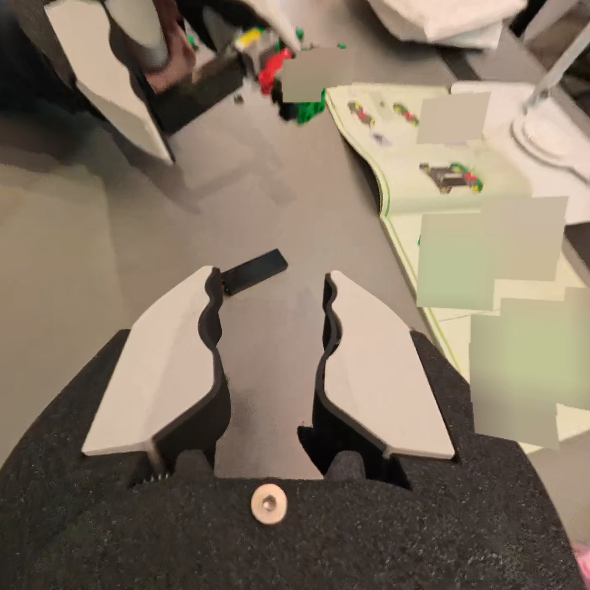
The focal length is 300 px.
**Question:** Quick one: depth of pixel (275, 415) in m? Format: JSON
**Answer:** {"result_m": 0.184}

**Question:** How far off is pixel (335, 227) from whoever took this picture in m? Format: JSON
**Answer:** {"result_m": 0.260}

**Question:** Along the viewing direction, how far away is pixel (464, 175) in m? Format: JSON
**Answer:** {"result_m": 0.304}

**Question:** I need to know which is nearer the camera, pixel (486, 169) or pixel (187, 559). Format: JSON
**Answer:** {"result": "pixel (187, 559)"}

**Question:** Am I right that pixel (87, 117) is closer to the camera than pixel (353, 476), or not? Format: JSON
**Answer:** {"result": false}

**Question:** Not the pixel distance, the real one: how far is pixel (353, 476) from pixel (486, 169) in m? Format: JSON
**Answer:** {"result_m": 0.355}

